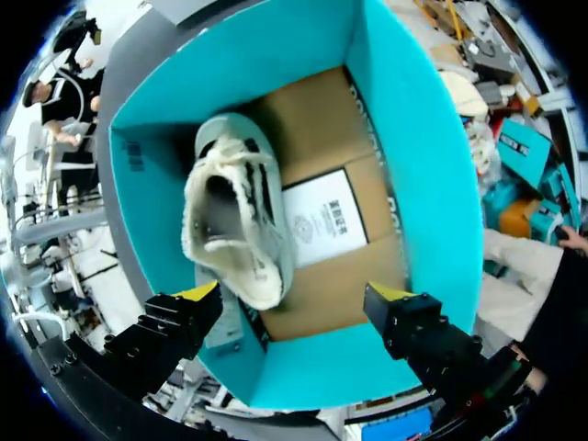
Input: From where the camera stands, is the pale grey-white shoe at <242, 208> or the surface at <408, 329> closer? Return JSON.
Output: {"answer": "surface at <408, 329>"}
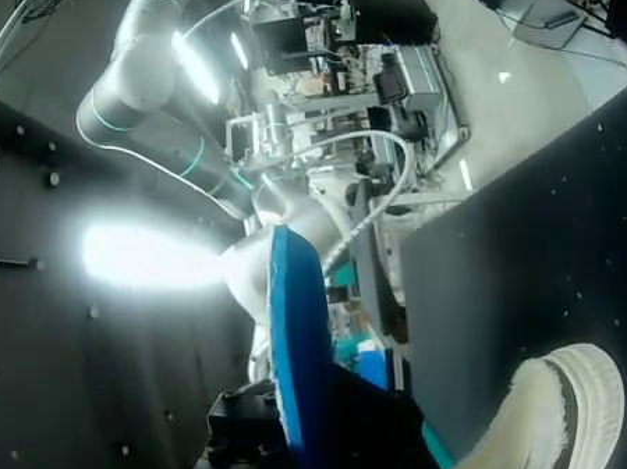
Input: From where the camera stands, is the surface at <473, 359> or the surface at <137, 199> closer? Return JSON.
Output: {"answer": "surface at <473, 359>"}
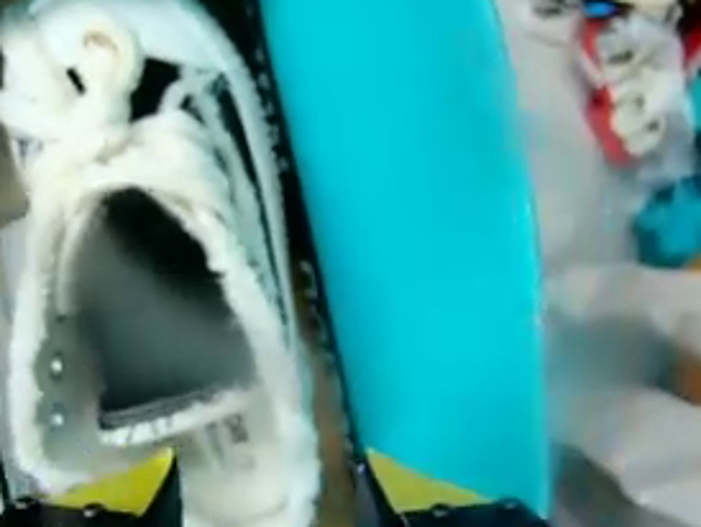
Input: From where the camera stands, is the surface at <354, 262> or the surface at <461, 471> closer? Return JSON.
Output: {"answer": "surface at <461, 471>"}
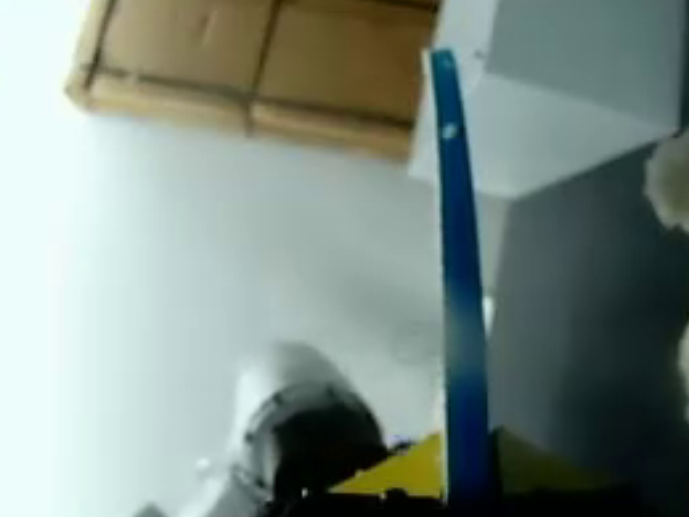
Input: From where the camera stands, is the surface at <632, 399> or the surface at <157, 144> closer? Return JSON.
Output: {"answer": "surface at <632, 399>"}
